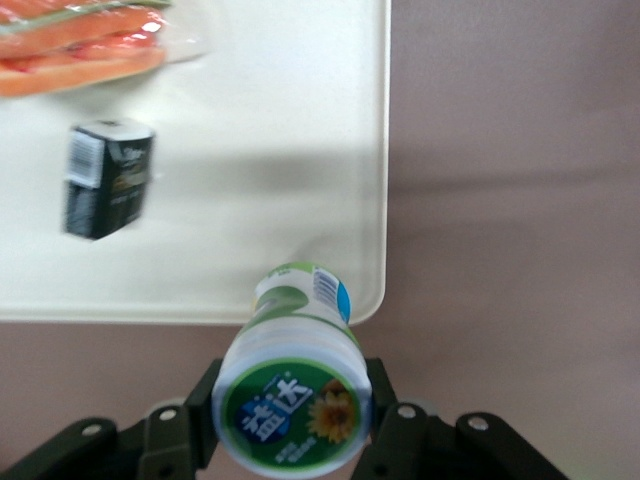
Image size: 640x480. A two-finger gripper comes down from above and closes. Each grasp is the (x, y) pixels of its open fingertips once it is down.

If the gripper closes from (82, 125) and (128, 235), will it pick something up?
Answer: No

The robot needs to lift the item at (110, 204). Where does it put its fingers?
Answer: [[65, 149], [161, 197]]

